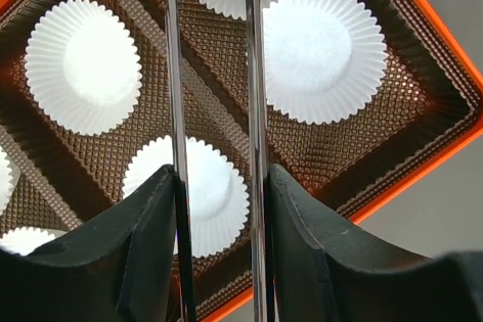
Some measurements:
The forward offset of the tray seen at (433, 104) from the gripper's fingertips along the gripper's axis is 7 cm.
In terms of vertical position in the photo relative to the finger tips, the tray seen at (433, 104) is further up.
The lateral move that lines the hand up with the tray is 12 cm to the right.
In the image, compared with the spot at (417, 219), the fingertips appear higher.
